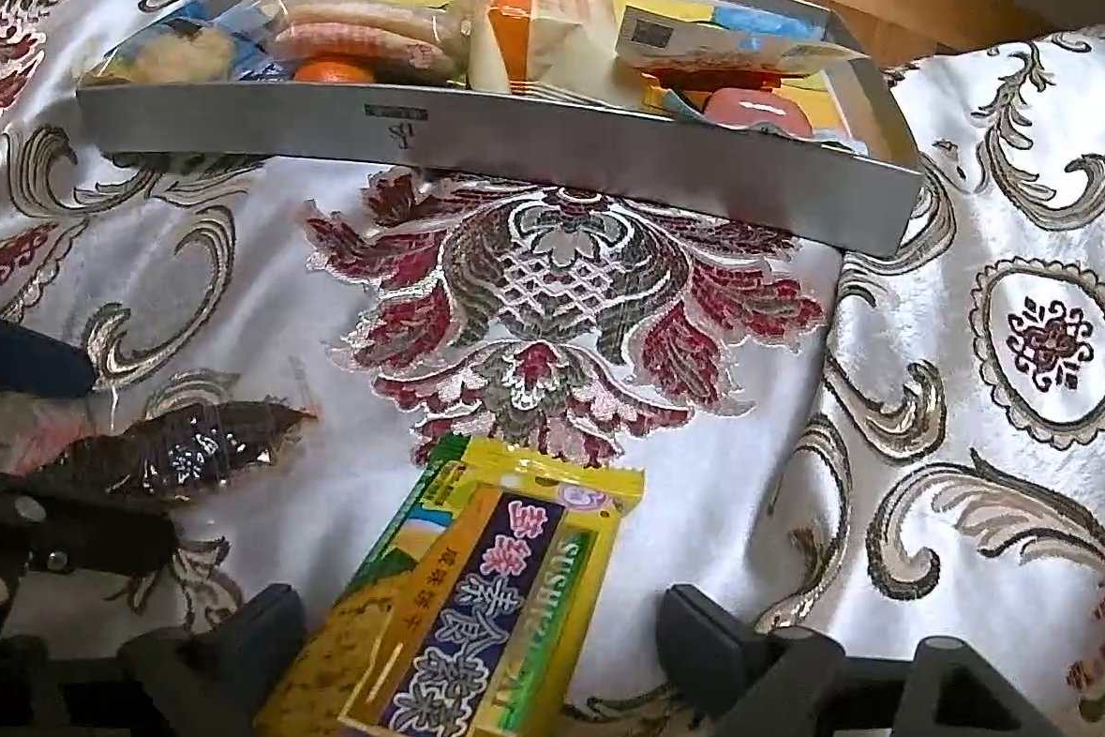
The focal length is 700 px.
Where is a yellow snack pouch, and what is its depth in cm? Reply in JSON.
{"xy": [436, 673], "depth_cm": 11.7}
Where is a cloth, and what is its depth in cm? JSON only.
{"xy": [972, 431], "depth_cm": 16.0}
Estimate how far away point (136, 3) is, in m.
0.29
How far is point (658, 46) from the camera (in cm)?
18.6
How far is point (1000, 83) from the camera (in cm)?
23.9
